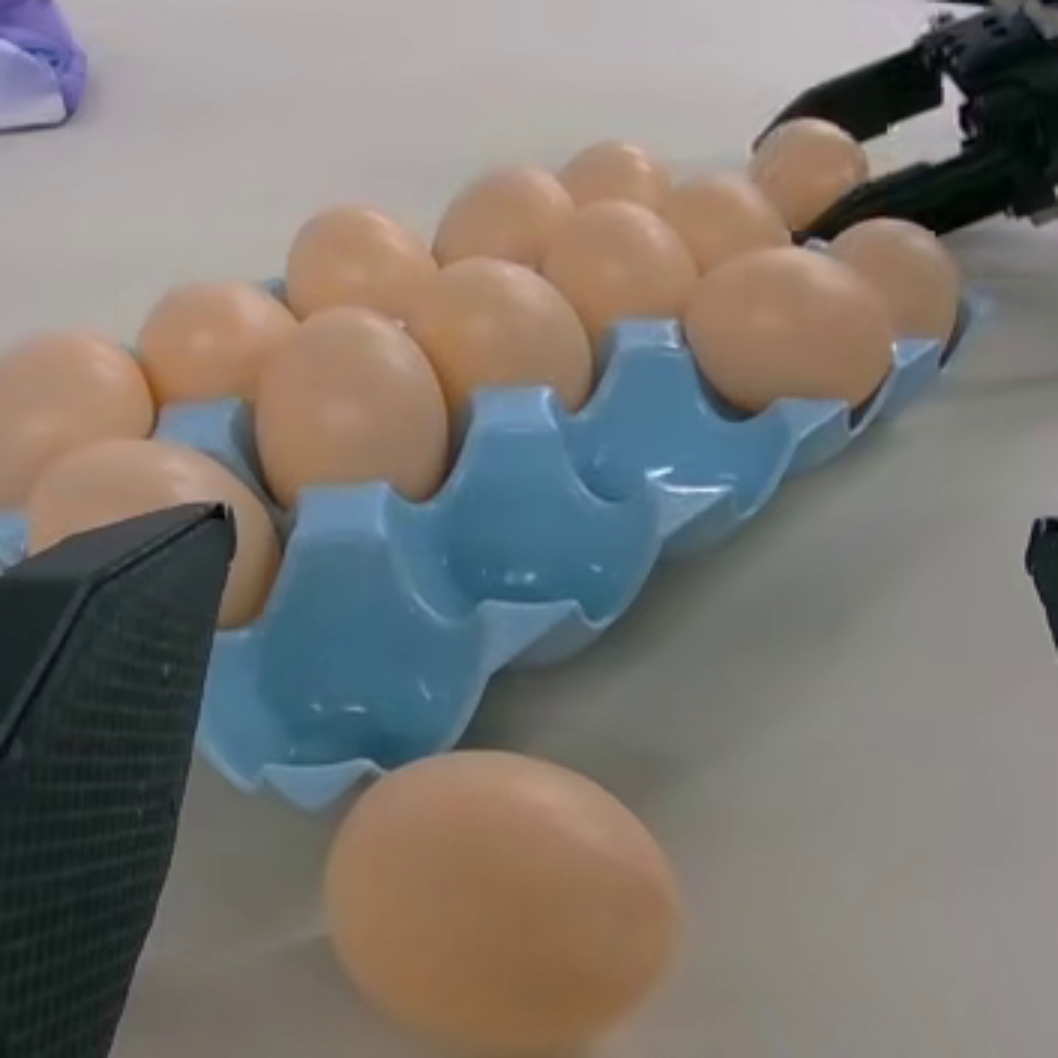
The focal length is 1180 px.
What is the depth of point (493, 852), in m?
0.148
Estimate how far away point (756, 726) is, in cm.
20.6
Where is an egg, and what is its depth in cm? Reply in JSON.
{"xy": [502, 903], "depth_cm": 14.5}
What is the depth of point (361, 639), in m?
0.199
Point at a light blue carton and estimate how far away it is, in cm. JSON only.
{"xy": [403, 603], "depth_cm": 19.9}
